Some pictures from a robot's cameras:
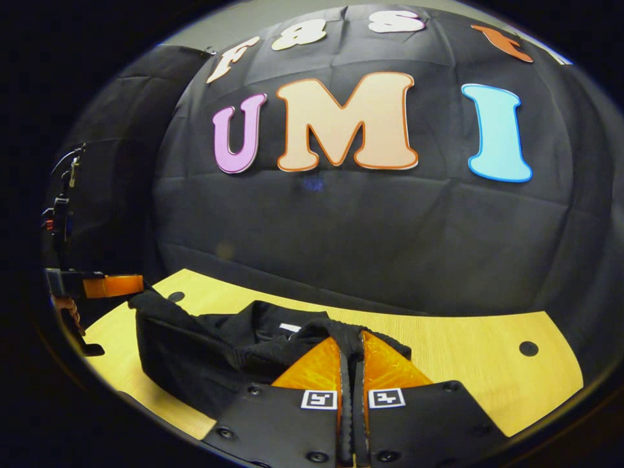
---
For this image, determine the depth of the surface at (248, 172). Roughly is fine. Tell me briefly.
Maybe 598 mm.
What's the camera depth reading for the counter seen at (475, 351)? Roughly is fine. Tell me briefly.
About 226 mm.
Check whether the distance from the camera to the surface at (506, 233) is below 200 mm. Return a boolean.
false
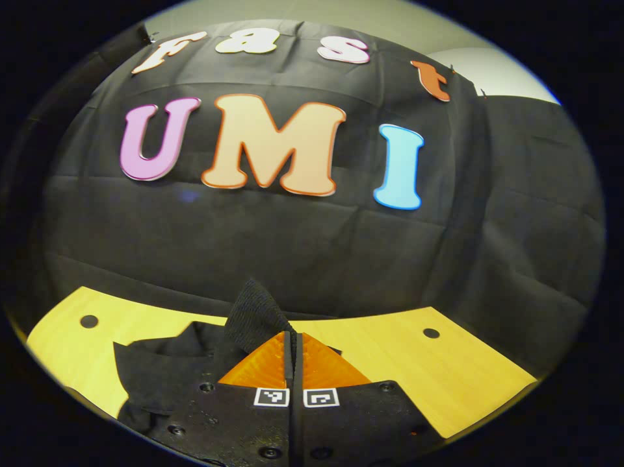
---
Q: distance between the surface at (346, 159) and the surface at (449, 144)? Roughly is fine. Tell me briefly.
That's roughly 425 mm.
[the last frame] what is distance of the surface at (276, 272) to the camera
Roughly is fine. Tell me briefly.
About 528 mm from the camera.
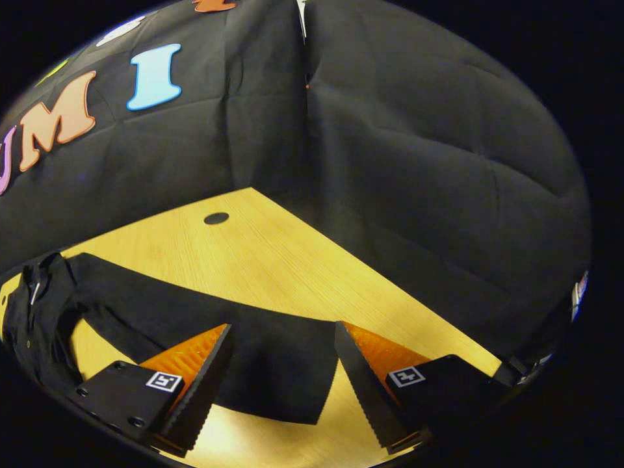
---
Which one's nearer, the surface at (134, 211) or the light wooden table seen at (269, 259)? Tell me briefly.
the light wooden table seen at (269, 259)
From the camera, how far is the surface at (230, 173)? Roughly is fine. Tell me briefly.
The depth is 580 mm.
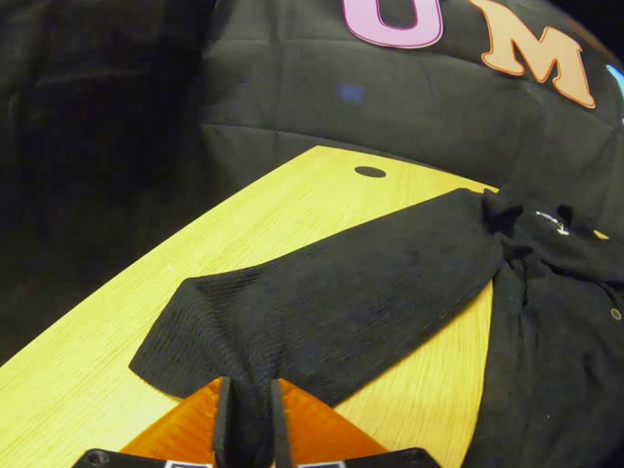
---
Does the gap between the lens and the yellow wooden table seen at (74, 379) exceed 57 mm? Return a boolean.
true
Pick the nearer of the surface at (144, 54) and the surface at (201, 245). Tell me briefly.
The surface at (201, 245).
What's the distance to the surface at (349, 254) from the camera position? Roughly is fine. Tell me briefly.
242 mm or so.
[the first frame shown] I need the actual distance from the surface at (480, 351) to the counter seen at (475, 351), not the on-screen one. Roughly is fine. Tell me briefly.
10 mm
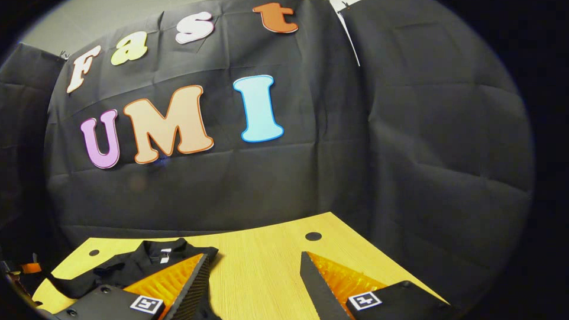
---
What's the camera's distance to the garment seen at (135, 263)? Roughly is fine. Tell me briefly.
It's about 337 mm away.
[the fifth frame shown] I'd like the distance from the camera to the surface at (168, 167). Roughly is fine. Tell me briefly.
Its depth is about 667 mm.
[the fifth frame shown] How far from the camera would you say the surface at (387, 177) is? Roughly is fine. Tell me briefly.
That's 832 mm.
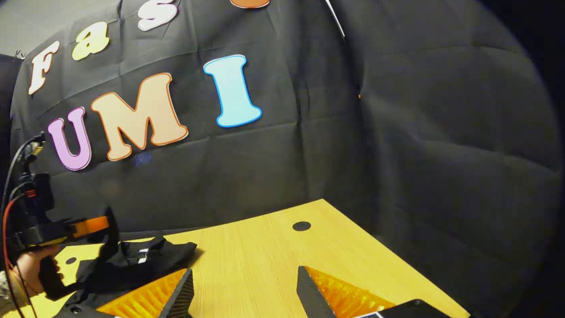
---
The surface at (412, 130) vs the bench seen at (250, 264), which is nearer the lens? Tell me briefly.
The closer one is the bench seen at (250, 264).
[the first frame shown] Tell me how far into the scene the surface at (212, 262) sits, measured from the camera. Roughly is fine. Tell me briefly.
751 mm, roughly.
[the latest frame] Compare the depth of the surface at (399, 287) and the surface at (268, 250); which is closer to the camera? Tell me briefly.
It looks like the surface at (399, 287) is nearer.
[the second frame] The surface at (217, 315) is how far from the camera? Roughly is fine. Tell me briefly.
I'd estimate 527 mm.
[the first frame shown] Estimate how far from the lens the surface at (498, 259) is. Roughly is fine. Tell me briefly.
Roughly 343 mm.
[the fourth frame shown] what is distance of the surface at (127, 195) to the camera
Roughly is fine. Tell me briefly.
It's roughly 537 mm from the lens.
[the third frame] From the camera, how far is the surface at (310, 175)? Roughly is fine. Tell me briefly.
Its depth is about 754 mm.
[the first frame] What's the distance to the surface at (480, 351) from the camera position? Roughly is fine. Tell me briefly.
That's 222 mm.
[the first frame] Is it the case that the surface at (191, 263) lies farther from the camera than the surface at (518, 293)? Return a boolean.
true
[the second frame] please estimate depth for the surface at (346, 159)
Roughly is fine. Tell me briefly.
503 mm.
